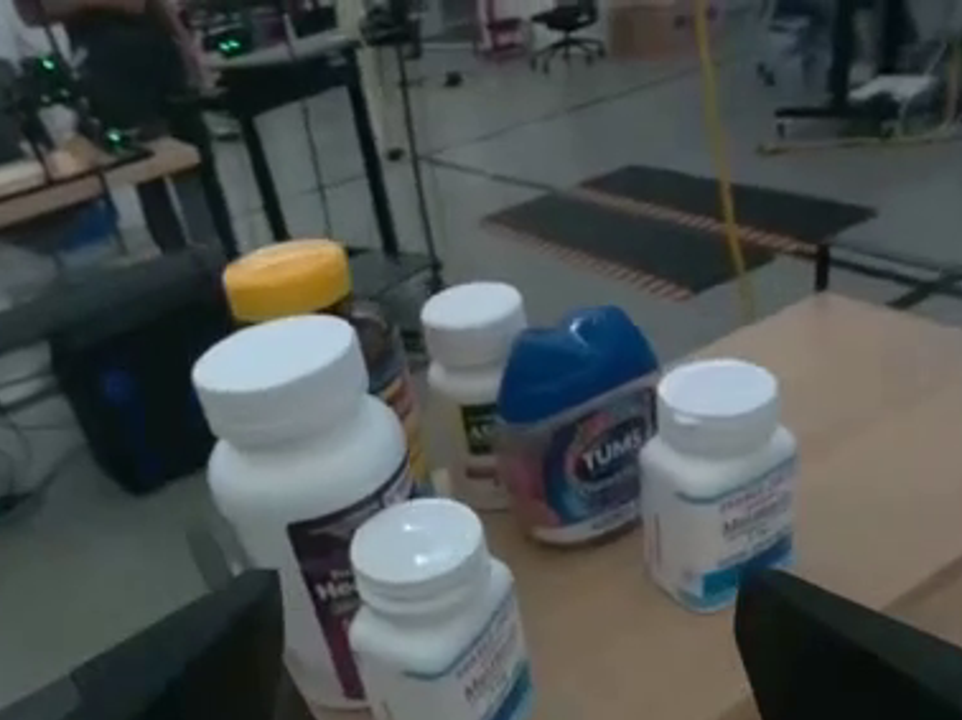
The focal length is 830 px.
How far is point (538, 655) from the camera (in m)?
0.31
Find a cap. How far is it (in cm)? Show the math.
Location: (286, 281)
Endpoints: (224, 290), (347, 268)
Apparent size = √((347 − 224)² + (290 − 268)²) = 125 px
Actual size ≈ 4.5 cm
Distance = focal length × actual size ÷ apparent size = 830 × 4.5 ÷ 125 = 29.9 cm
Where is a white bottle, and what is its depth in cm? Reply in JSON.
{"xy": [721, 454], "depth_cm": 27.3}
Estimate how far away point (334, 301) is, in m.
0.30
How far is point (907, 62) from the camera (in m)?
3.92
